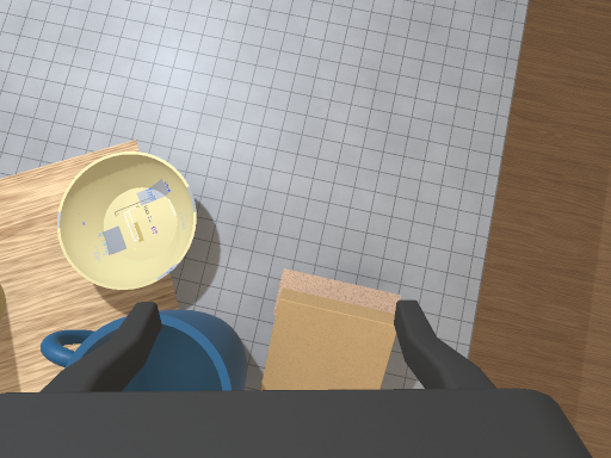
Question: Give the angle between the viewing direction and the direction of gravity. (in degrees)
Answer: 7

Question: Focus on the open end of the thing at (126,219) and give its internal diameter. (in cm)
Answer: 9.8

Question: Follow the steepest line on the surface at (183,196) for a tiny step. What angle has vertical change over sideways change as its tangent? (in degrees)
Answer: 51

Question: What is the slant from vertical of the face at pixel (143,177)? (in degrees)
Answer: 45

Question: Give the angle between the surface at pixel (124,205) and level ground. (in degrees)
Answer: 0

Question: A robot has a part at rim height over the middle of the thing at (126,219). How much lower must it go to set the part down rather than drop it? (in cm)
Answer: 2.4

